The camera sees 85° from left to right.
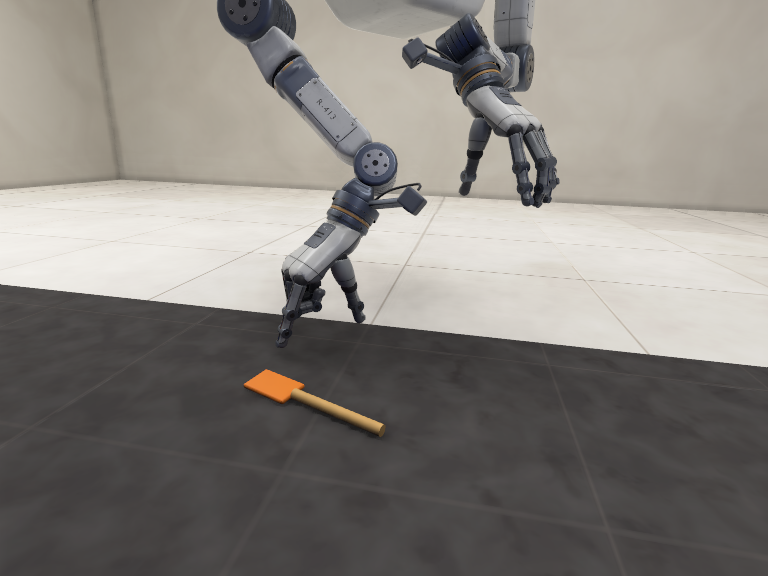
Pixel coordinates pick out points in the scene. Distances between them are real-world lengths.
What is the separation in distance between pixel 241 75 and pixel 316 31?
51.9cm

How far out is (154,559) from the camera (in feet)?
0.894

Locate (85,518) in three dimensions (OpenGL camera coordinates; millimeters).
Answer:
(-213, -164, -300)

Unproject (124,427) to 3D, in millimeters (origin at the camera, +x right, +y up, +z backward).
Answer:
(-244, -131, -396)

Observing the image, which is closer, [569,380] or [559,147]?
[569,380]

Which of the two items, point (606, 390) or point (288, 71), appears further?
point (288, 71)

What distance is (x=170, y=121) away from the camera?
8.728 feet

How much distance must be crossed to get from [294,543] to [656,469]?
1.010 feet

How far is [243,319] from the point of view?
0.646m

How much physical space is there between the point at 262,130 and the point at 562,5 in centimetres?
174.8

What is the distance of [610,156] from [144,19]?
9.140ft

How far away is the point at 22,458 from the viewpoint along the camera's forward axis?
354 mm

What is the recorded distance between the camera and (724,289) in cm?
90.0

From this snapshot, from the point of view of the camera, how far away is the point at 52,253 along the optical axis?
100.5cm

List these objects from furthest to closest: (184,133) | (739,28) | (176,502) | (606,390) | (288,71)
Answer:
(184,133) → (739,28) → (288,71) → (606,390) → (176,502)

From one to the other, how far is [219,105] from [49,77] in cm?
87.4

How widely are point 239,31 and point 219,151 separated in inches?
92.42

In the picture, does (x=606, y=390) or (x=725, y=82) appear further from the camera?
(x=725, y=82)

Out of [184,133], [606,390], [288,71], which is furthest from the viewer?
[184,133]

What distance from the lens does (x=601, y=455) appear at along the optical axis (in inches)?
14.97

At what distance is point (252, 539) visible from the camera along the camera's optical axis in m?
0.289

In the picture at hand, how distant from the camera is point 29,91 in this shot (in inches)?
87.35

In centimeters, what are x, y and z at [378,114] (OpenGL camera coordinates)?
(-3.1, 99.1, -240.8)
